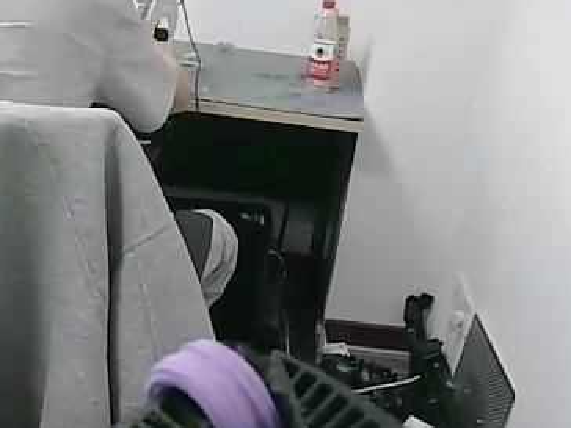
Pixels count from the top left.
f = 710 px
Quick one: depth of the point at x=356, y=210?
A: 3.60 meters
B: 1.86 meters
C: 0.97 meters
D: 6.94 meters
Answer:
B
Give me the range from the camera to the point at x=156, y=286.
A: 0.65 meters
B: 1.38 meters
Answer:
A
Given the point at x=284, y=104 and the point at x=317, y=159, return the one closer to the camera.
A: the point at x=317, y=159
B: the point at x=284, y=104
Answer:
B
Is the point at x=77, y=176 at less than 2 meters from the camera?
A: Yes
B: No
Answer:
A
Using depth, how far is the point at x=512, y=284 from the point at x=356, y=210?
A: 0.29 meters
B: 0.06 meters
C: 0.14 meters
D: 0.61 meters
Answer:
D
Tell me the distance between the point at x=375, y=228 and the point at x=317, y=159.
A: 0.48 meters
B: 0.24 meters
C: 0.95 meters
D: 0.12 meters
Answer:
B
